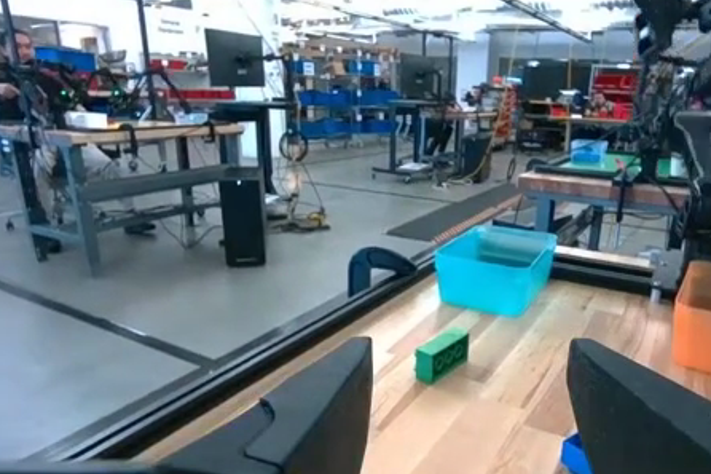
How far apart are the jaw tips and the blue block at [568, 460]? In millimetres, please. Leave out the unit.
298
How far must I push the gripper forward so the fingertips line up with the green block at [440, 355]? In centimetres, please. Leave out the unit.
34.2
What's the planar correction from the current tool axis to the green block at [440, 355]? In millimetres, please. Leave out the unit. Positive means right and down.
-4, 186
